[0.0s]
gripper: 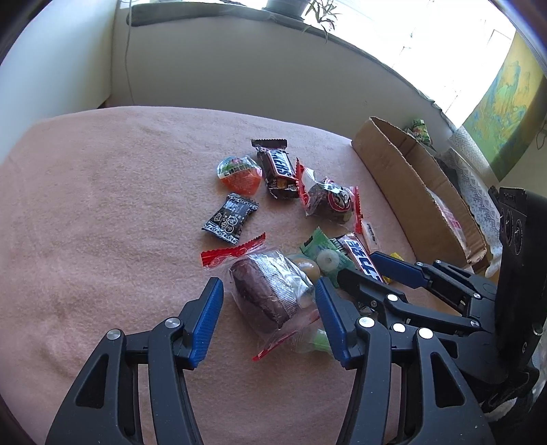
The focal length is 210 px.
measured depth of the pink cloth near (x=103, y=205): 14 centimetres
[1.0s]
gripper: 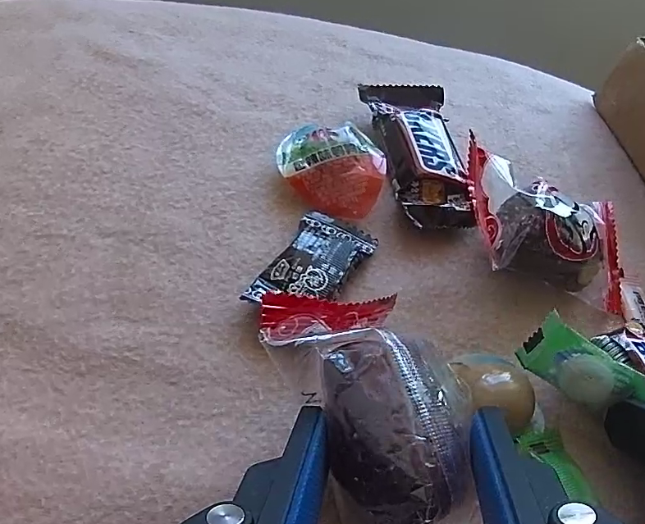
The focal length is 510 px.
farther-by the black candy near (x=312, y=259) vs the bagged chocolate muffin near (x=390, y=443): 6 centimetres
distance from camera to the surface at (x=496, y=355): 16 centimetres
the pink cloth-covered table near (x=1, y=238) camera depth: 15 centimetres
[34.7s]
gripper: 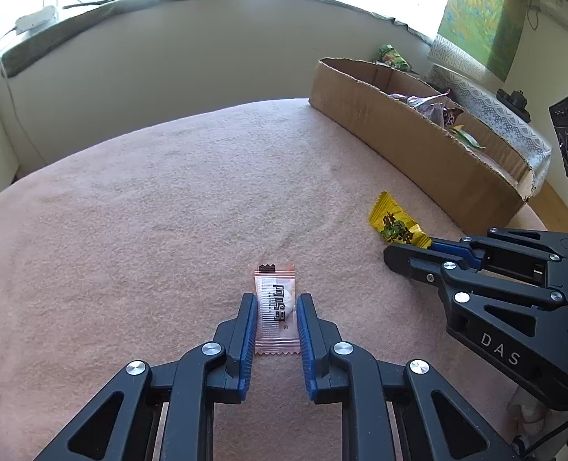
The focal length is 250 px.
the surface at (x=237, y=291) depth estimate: 13 centimetres
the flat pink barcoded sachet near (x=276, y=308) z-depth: 12 centimetres
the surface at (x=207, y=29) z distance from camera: 44 centimetres
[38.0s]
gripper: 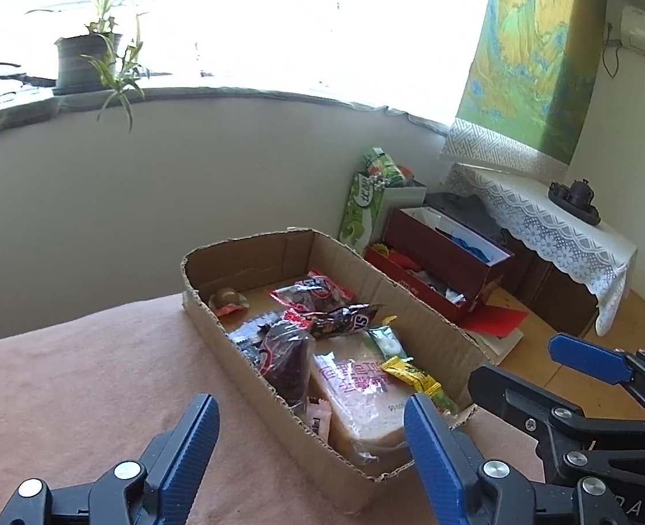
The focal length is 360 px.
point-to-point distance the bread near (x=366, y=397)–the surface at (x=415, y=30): 150 centimetres
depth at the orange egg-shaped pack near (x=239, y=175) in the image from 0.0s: 18 centimetres
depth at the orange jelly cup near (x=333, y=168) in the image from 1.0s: 18 centimetres
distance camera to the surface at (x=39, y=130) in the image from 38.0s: 45 centimetres
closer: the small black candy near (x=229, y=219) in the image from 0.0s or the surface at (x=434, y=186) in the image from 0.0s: the small black candy near (x=229, y=219) in the image from 0.0s
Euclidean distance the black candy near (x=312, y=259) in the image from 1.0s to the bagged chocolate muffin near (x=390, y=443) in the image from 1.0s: 8 centimetres
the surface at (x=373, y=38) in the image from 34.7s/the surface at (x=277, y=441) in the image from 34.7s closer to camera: the surface at (x=277, y=441) in the image from 34.7s
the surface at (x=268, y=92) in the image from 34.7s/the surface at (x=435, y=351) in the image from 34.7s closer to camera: the surface at (x=435, y=351) in the image from 34.7s
